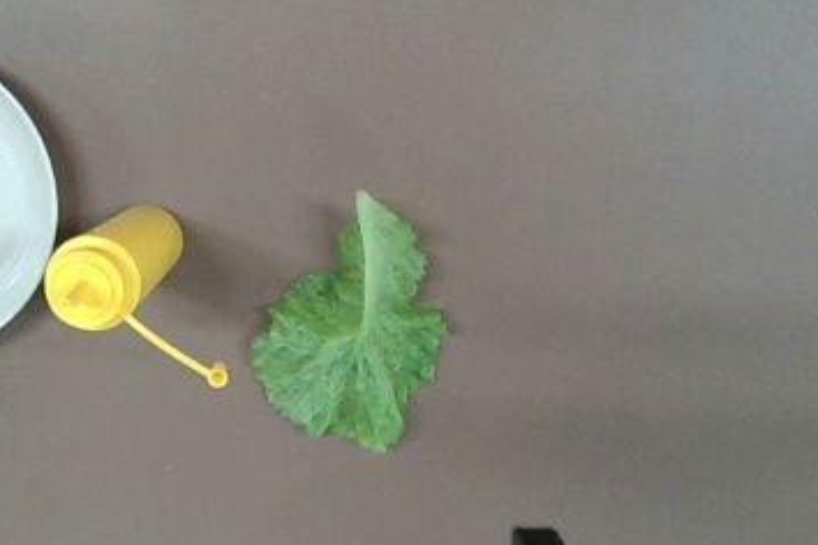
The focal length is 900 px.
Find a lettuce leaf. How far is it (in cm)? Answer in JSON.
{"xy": [357, 336], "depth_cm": 55.9}
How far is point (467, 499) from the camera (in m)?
0.597
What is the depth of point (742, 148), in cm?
55.6
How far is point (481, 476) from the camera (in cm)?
59.4
